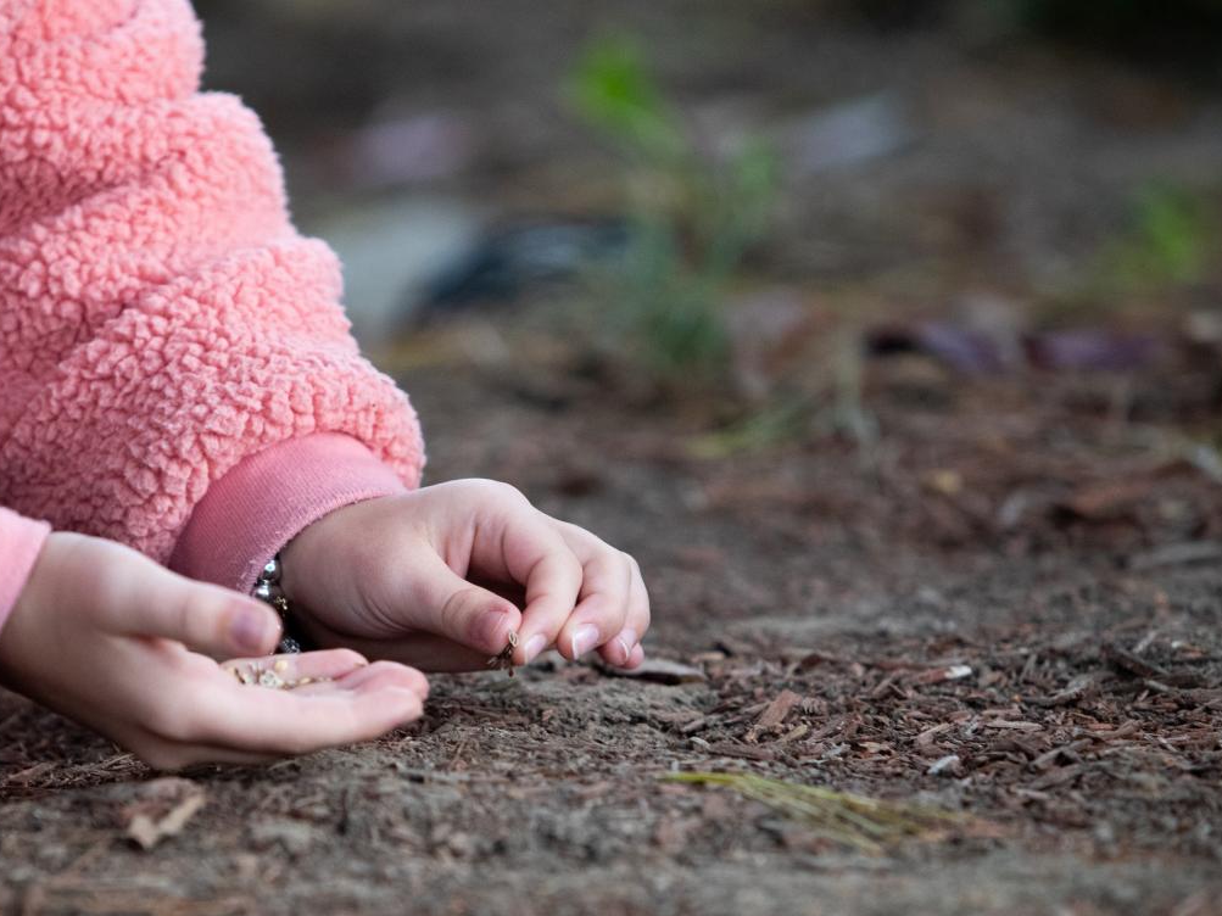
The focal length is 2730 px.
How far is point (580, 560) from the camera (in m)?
0.83
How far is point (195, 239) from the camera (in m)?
0.88
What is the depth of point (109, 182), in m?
0.88
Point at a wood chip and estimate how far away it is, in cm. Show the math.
Pixel: (660, 674)
Opposite edges: (600, 668), (706, 674)
Size in the image = √((706 - 600)² + (674 - 668)²) = 106 px
Actual size ≈ 3.5 cm
Distance = focal length × actual size / size in the image = 2730 × 3.5 / 106 = 90.1 cm
